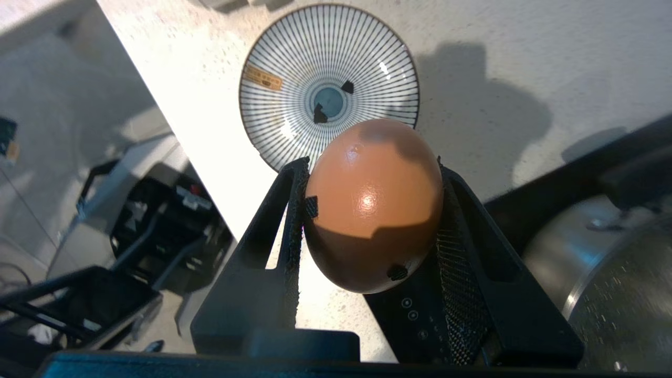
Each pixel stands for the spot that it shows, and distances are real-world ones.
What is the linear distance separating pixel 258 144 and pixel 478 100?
23.8 cm

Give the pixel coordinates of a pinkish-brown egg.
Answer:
[374,205]

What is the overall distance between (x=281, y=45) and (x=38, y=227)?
4.363ft

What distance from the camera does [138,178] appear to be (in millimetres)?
899

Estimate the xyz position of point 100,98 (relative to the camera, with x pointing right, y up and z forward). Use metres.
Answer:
(-0.796, 0.301, 1.133)

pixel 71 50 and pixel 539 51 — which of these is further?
pixel 71 50

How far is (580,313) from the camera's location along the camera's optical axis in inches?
11.04

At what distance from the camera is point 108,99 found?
3.722ft

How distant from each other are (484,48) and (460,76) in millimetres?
37

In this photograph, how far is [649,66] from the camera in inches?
14.30

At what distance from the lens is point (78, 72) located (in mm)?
1120

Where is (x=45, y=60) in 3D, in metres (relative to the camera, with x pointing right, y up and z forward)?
(-0.961, 0.421, 1.110)

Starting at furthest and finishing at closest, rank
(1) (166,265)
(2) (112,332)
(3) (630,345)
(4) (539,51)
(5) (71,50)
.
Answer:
(5) (71,50), (1) (166,265), (2) (112,332), (4) (539,51), (3) (630,345)

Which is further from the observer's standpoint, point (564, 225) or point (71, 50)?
point (71, 50)

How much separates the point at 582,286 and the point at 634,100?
9.30 inches

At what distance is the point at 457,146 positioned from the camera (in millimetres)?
373

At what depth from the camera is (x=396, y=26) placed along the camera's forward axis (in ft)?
1.129

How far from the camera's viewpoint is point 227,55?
0.345 metres
